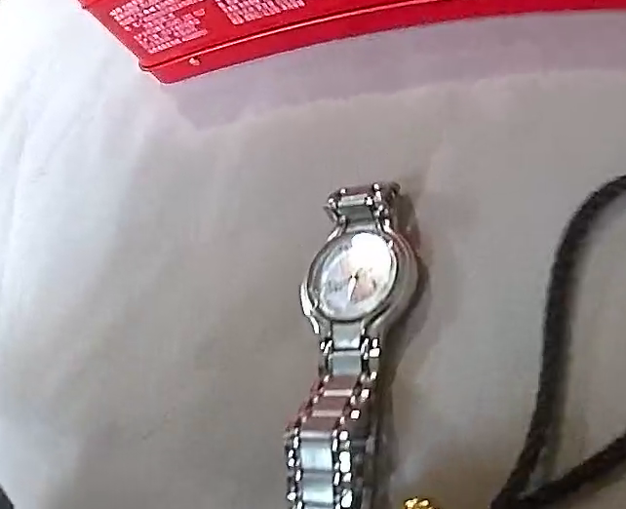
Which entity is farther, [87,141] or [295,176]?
[87,141]

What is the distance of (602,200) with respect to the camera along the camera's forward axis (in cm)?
13.8

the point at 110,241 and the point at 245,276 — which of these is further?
the point at 110,241

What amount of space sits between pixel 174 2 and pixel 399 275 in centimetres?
14.7

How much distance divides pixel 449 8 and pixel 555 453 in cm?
15.2

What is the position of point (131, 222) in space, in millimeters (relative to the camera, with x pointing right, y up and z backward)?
(-70, 15, -223)

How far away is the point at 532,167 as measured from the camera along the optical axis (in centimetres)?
15.3

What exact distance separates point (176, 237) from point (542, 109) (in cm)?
12.5

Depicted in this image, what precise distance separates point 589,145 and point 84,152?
0.714 feet

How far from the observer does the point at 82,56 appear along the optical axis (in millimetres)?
330

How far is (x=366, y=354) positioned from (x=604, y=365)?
0.188ft

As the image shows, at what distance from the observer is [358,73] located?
20.3 cm

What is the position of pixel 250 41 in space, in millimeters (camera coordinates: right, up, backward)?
(-28, 87, -231)

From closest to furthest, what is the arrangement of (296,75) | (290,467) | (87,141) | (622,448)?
(622,448)
(290,467)
(296,75)
(87,141)

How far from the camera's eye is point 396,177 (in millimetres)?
172

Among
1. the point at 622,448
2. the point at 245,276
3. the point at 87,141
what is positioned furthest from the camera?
the point at 87,141

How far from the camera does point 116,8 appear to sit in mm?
223

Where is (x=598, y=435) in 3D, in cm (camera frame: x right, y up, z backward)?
(6.1, -3.7, -11.3)

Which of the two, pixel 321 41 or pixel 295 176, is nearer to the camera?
pixel 295 176

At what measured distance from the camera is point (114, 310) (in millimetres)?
205

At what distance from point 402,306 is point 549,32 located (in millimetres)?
105

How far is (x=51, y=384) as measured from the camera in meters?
0.21

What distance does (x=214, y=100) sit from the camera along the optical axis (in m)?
0.23
